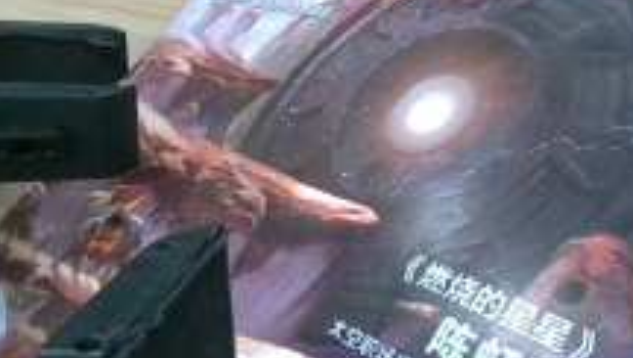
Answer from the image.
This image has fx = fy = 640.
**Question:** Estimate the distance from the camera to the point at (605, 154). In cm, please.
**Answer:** The image puts the point at (605, 154) at a depth of 11.3 cm.

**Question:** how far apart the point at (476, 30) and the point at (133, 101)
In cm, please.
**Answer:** The estimated distance from the point at (133, 101) to the point at (476, 30) is 9.0 cm.

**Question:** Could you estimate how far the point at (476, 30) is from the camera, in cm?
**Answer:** From the viewpoint of this photo, the point at (476, 30) is 15.0 cm away.

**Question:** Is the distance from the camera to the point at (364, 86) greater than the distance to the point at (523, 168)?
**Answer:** yes

